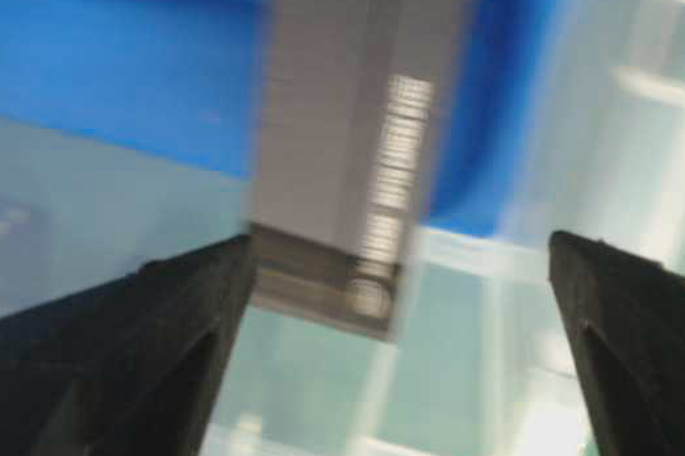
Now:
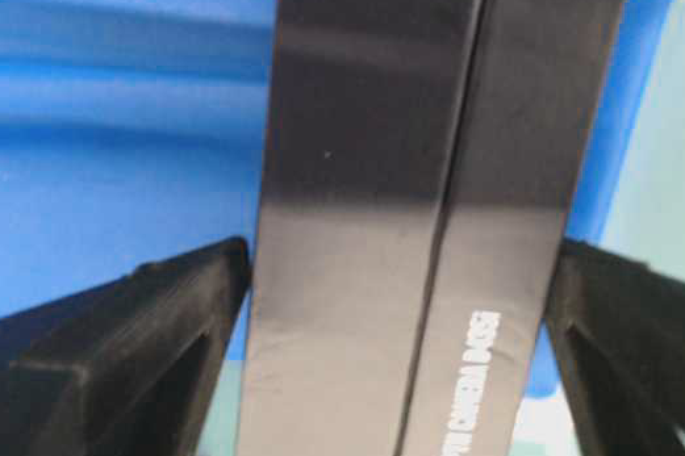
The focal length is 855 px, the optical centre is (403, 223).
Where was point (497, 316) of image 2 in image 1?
[429, 84]
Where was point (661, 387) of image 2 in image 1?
on the gripper
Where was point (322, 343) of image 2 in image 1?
[312, 96]
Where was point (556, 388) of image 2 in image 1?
[499, 228]
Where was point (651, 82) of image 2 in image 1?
out of view
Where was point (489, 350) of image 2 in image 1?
[421, 108]
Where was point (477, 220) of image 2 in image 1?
[417, 12]
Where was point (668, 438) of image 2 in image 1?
on the gripper
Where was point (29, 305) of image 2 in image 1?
[106, 127]
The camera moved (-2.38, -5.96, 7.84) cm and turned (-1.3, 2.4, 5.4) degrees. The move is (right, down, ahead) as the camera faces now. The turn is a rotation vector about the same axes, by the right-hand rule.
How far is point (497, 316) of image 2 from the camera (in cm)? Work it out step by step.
In image 1: (429, 84)
Lens distortion: small
Without the rotation = (429, 84) rotated by (1.3, -2.4, -5.4) degrees = (379, 64)
Shift in y = 64 - 316 = -252 px
Pixels from centre = 64 - 223 = -159 px
Depth = (focal length * move down - pixels from centre * move ahead) / shift = (855 * (-5.96) - (-159) * 7.84) / (-252) = (-5095.8 - (-1246.56)) / (-252) = -3849.24 / (-252) = 15.3 cm
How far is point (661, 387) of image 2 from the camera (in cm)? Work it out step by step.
In image 1: it moves with the camera, so can't triangulate
Depth by eye ≈ 10.6 cm
